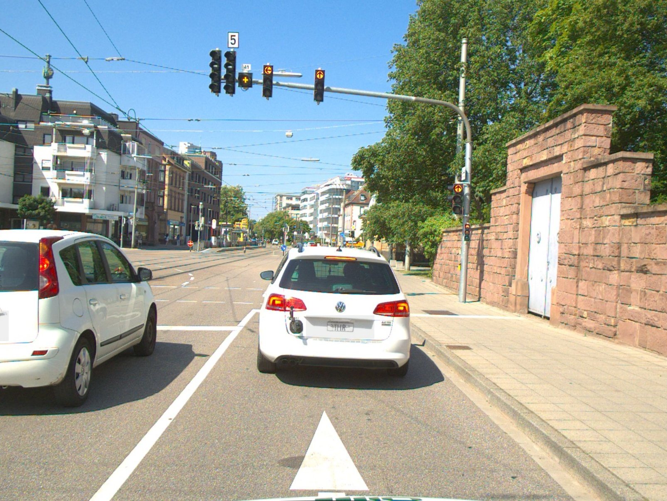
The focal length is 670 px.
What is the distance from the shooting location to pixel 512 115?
93.8 ft

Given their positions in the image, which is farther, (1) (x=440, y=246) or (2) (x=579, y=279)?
(1) (x=440, y=246)

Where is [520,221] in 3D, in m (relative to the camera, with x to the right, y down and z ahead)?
(4.38, -0.65, 15.84)

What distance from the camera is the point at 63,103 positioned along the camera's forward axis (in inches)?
3022

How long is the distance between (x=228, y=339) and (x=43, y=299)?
4.46 m

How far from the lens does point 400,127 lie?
98.5 feet

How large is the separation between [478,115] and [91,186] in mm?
53081

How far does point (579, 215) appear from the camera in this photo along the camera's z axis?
12232 millimetres

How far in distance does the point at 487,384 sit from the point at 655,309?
3857 mm

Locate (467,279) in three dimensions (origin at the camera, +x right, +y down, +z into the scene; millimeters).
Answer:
(3720, 751, 18659)

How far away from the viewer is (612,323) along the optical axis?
1074cm

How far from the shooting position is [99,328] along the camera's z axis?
21.7 feet

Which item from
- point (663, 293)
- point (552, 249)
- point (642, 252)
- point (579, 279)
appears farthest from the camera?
point (552, 249)

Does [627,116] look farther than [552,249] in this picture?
Yes

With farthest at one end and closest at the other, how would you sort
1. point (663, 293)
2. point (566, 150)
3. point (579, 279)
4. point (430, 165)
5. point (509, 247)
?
point (430, 165) > point (509, 247) > point (566, 150) > point (579, 279) > point (663, 293)

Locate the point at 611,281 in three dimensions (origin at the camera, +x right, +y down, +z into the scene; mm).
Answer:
(4466, 467, 10833)

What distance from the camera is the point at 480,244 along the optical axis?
19739 millimetres

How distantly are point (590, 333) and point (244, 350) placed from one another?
19.5ft

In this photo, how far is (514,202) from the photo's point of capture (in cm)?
1624

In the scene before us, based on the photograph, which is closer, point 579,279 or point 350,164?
point 579,279

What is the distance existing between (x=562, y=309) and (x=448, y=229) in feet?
37.7

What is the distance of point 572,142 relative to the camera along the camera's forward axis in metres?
12.6

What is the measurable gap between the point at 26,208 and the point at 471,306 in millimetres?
61733
